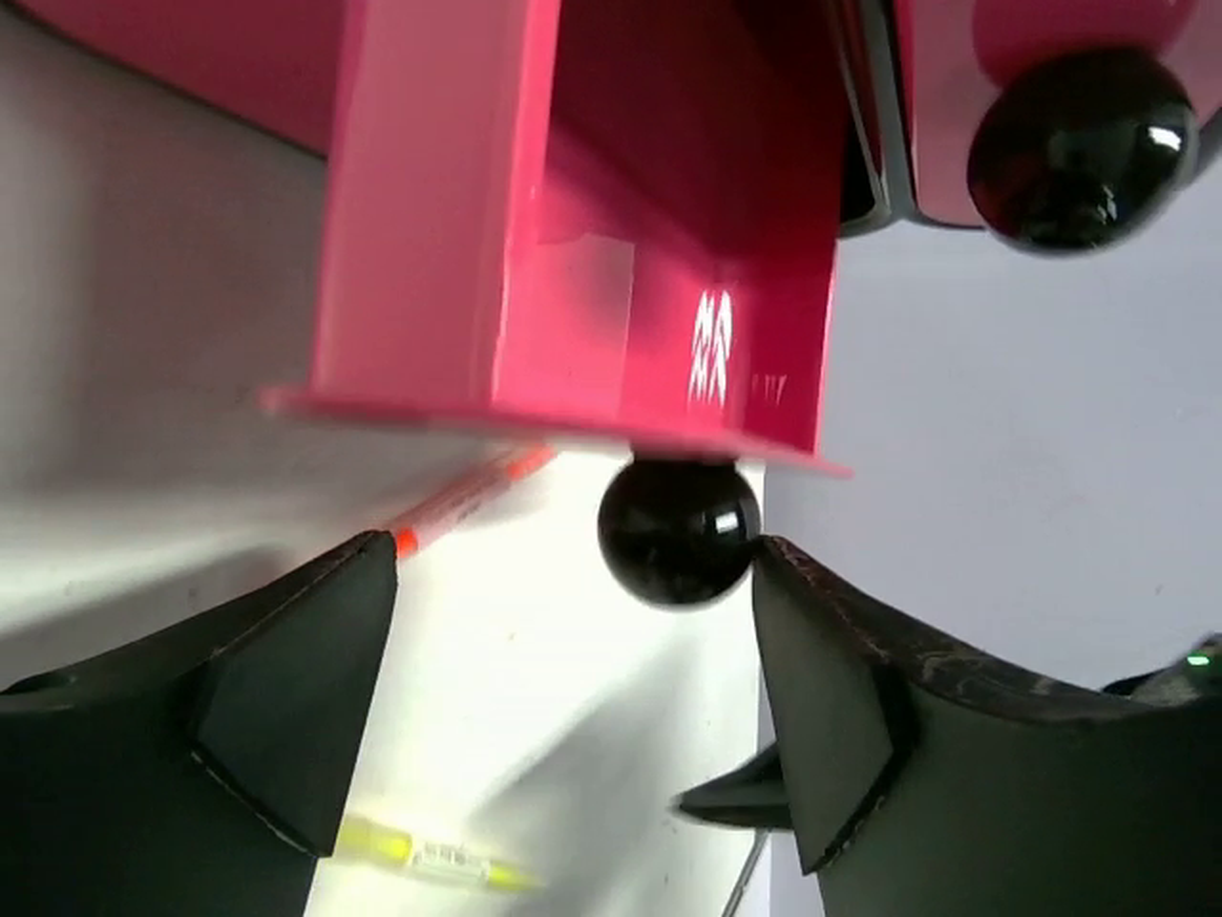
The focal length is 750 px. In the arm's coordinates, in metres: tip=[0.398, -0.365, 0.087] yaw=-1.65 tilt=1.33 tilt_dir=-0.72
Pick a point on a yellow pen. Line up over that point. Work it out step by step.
Yellow pen: pixel (371, 841)
Going straight down, the gripper lands at: (569, 549)
Gap right in the picture: about 0.027 m, after correcting for the viewing angle (in raw pixels, the point is left of the landing spot)
Gap up in the picture: about -0.084 m
Picture right, in the arm's axes = (cos(yaw), sin(yaw)) = (cos(-1.65), sin(-1.65)) = (-0.079, -0.997)
Picture up, in the arm's axes = (-sin(yaw), cos(yaw)) = (0.997, -0.079)
Move = gap right * picture right + gap up * picture up = 0.027 * (-0.079, -0.997) + (-0.084) * (0.997, -0.079) = (-0.086, -0.020) m
Target = tip + move = (0.398, -0.365) + (-0.086, -0.020) = (0.312, -0.385) m
Distance to move = sqrt((-0.086)^2 + (-0.020)^2) = 0.088 m
Lined up already (within 0.02 m)? 0.088 >= 0.02, so no
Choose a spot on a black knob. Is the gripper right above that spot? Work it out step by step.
Black knob: pixel (1083, 144)
Going straight down, the gripper lands at: (569, 549)
Gap right in the picture: about -0.006 m, after correcting for the viewing angle (in raw pixels, the point is right of the landing spot)
Gap up in the picture: about 0.065 m
Picture right, in the arm's axes = (cos(yaw), sin(yaw)) = (cos(-1.65), sin(-1.65)) = (-0.079, -0.997)
Picture up, in the arm's axes = (-sin(yaw), cos(yaw)) = (0.997, -0.079)
Move = gap right * picture right + gap up * picture up = -0.006 * (-0.079, -0.997) + 0.065 * (0.997, -0.079) = (0.065, 0.001) m
Target = tip + move = (0.398, -0.365) + (0.065, 0.001) = (0.463, -0.364) m
Distance to move = sqrt(0.065^2 + 0.001^2) = 0.065 m
Lined up (within 0.02 m)? 0.065 >= 0.02, so no
